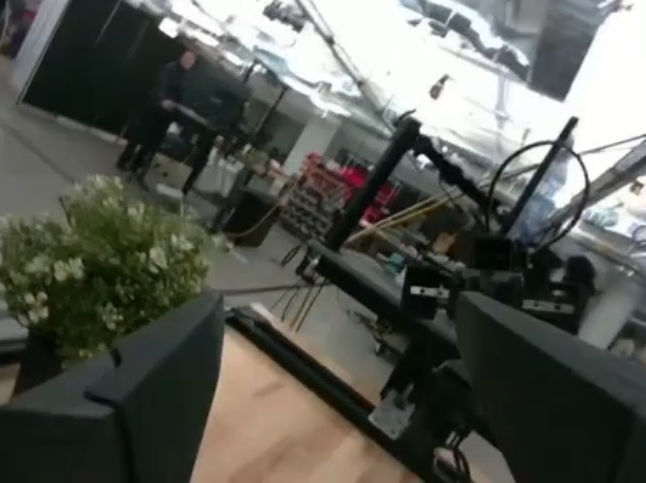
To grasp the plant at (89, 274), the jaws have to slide left.
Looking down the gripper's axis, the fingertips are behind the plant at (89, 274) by 22 cm.
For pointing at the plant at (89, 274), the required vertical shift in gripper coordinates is down.
